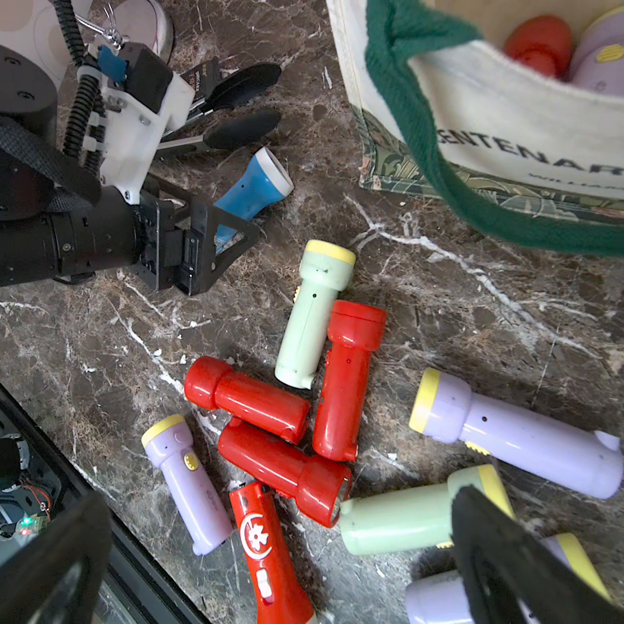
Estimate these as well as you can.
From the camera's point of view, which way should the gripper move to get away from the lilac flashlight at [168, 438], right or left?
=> right
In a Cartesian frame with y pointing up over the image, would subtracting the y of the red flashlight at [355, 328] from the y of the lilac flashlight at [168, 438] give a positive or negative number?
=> negative
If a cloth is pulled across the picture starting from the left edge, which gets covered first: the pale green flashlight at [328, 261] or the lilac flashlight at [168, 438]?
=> the lilac flashlight
